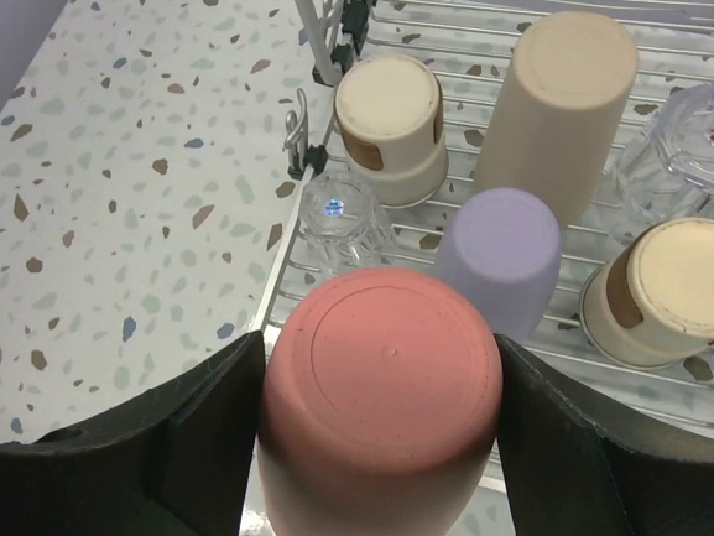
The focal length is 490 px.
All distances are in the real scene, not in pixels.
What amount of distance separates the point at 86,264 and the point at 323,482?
42.2 cm

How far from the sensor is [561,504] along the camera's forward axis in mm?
80

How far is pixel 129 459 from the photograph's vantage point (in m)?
0.068

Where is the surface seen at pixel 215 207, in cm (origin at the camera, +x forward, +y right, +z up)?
(44.9, -12.7, 5.5)

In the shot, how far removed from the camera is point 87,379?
415mm

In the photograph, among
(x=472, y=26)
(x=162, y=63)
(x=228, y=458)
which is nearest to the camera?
(x=228, y=458)

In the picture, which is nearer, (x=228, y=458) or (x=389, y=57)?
(x=228, y=458)

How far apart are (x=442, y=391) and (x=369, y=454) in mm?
22

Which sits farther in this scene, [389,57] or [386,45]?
[386,45]

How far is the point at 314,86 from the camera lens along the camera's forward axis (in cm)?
47.6

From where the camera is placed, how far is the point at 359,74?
30.8 cm

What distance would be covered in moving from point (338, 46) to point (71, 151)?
304mm

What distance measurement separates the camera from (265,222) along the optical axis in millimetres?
435

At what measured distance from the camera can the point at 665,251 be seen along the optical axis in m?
0.239

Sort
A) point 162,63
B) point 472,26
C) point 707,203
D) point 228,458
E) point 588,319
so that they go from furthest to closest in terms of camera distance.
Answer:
point 162,63 → point 472,26 → point 588,319 → point 707,203 → point 228,458

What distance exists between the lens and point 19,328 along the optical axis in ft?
1.455

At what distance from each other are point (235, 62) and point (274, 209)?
0.577 ft

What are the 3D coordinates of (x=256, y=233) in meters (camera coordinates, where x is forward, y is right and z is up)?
(0.433, -0.087, 0.030)

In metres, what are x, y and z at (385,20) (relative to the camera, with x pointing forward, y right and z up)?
(0.484, 0.028, 0.243)

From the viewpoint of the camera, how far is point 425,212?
41.1 centimetres

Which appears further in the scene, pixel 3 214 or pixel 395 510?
pixel 3 214

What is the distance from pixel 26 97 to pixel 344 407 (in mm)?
593

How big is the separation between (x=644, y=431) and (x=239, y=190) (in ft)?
1.378
